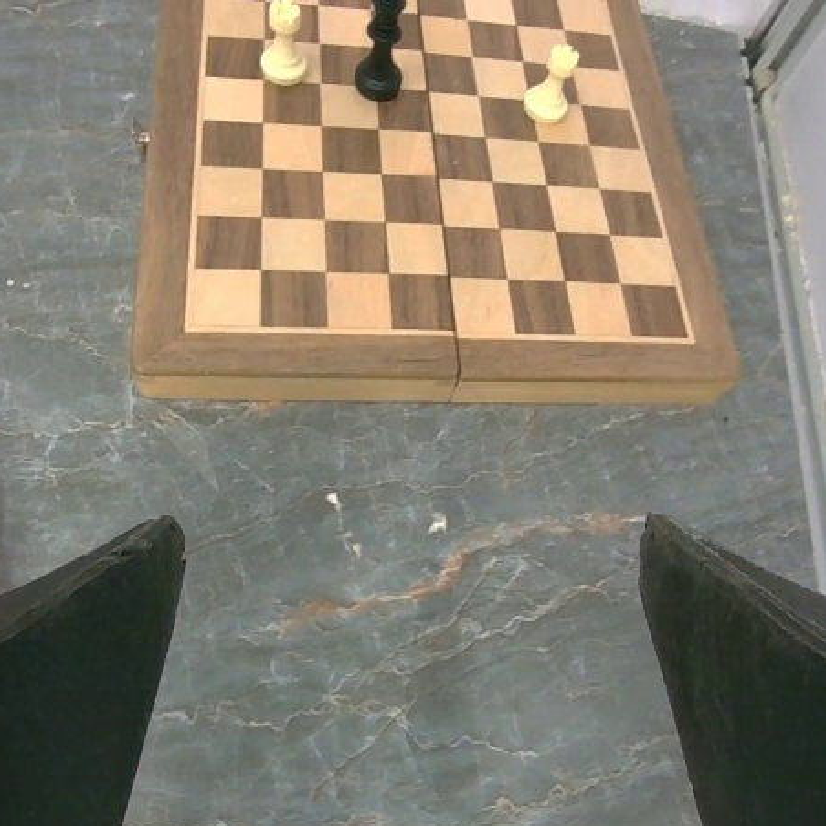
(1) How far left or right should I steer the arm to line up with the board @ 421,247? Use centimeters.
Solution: right by 0.4 centimetres
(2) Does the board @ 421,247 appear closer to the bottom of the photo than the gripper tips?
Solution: no
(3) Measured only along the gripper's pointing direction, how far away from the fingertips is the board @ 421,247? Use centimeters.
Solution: approximately 23.4 centimetres
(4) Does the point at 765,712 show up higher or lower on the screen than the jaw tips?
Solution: lower
